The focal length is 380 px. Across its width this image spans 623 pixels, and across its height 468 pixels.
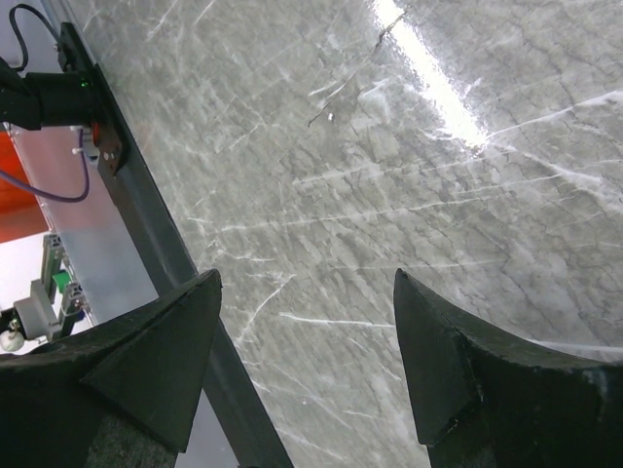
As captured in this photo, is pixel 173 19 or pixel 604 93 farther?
pixel 173 19

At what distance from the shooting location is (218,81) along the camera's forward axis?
311 millimetres

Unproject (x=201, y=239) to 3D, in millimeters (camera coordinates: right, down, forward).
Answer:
(-121, 8, 394)

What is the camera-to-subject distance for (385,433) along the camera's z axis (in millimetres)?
278

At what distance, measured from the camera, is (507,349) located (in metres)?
0.075

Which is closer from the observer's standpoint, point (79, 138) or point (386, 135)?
point (386, 135)

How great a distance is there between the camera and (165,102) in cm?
37.7

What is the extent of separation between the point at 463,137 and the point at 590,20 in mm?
64

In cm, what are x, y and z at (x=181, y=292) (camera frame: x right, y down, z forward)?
(-4.2, 1.9, 11.7)

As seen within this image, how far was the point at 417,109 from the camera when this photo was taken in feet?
0.659

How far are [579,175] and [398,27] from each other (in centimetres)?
11.3

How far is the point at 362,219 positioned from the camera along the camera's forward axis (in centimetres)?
24.4

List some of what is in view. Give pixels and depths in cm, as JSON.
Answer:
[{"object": "bare marble table", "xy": [409, 146], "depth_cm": 20.9}, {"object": "black rail", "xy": [157, 196], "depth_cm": 44.1}]

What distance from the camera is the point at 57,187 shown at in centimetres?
72.9

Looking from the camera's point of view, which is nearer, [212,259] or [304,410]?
[304,410]

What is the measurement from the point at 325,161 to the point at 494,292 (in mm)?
129

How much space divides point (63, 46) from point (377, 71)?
494mm

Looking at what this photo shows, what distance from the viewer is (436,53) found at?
0.613 ft
